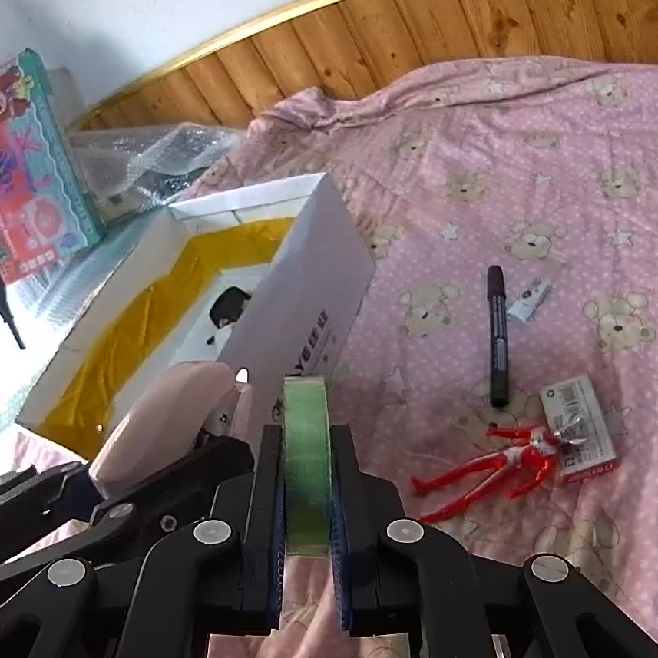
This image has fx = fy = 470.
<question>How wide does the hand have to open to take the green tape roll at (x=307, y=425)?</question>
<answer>The green tape roll at (x=307, y=425): about 0.011 m.</answer>
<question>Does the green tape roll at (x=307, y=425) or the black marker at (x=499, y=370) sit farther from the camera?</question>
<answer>The black marker, by depth.</answer>
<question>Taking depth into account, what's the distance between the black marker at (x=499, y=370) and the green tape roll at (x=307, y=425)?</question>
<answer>I'd say 0.265 m.</answer>
